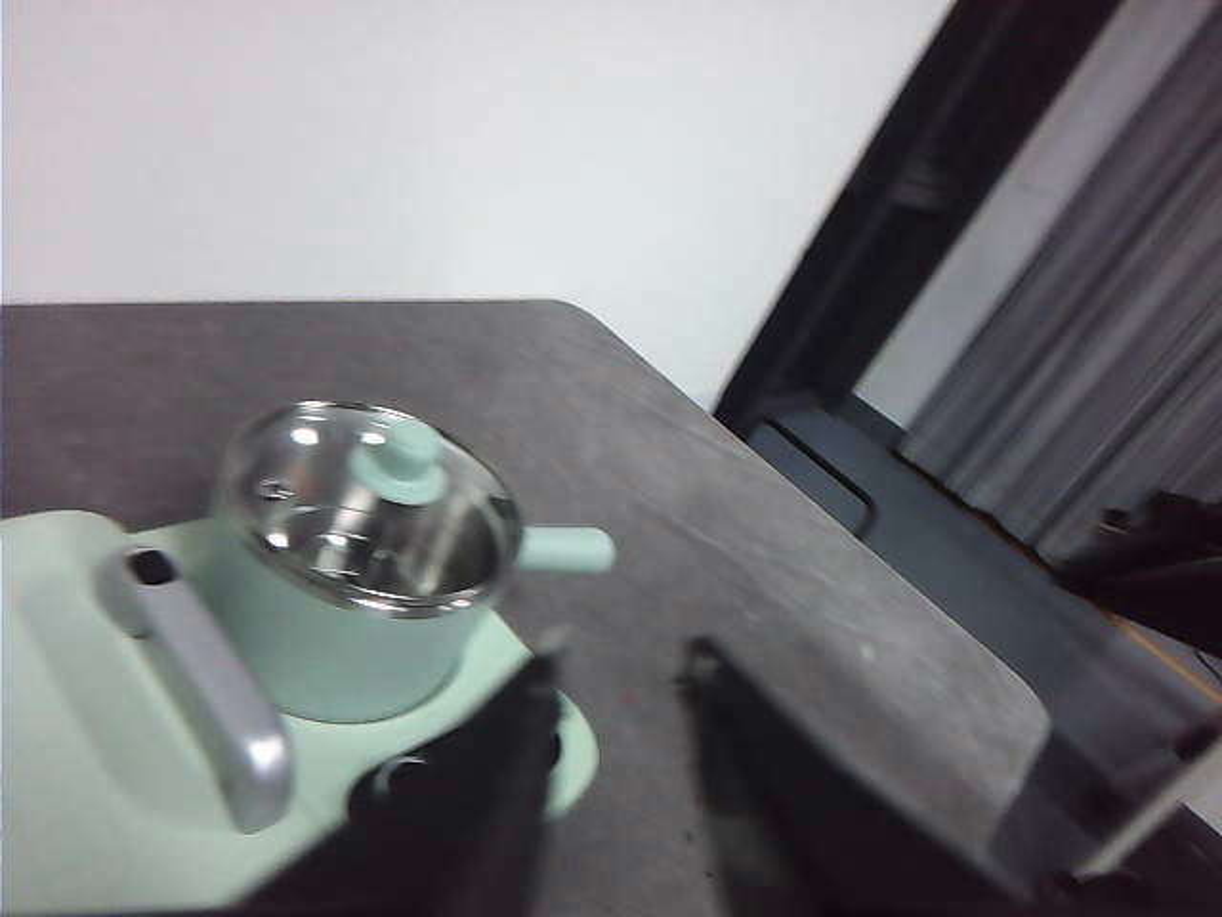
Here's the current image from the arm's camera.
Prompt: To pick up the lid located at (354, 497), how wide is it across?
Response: 4.1 inches

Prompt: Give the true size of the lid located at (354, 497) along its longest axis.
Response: 6.1 inches

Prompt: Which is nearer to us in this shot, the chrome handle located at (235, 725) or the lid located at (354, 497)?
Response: The chrome handle

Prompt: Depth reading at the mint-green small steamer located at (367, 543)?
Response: 17.4 inches

